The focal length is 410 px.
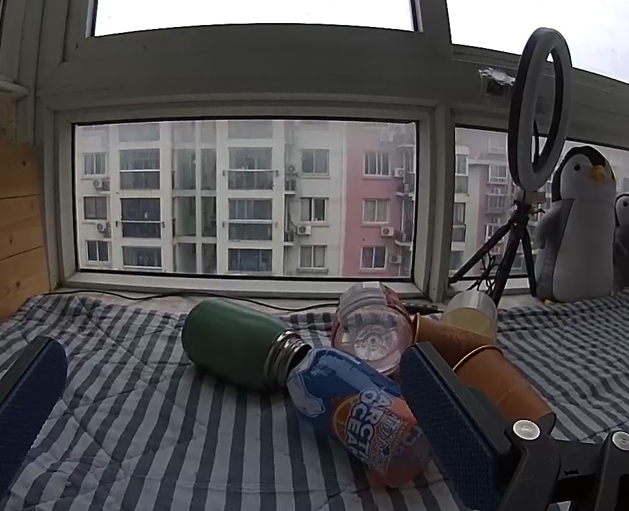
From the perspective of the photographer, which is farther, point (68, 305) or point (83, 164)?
point (83, 164)

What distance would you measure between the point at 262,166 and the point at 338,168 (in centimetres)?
13.7

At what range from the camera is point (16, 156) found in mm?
514

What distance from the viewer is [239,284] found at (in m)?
0.720

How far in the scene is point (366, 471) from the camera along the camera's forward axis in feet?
0.877

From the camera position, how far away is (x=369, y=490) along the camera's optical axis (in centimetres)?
24.7

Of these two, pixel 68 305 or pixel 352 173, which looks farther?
pixel 352 173

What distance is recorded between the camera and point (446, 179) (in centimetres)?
67.2

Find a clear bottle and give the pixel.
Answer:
(371, 332)

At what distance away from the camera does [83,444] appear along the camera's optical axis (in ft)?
0.831

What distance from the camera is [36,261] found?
1.914ft

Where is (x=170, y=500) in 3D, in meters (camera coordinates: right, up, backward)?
(-0.084, -0.162, -0.217)

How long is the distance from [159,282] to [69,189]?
9.84 inches

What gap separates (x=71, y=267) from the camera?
0.680 meters

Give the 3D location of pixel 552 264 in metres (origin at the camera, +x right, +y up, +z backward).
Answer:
(0.458, -0.026, -0.676)

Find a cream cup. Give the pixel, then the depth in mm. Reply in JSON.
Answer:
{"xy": [473, 316], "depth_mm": 414}

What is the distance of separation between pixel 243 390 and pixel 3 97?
0.593 meters

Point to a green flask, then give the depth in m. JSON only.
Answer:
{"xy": [239, 352], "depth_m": 0.372}

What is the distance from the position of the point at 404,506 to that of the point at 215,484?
0.420 ft

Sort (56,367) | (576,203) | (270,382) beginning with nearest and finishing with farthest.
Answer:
(56,367) → (270,382) → (576,203)
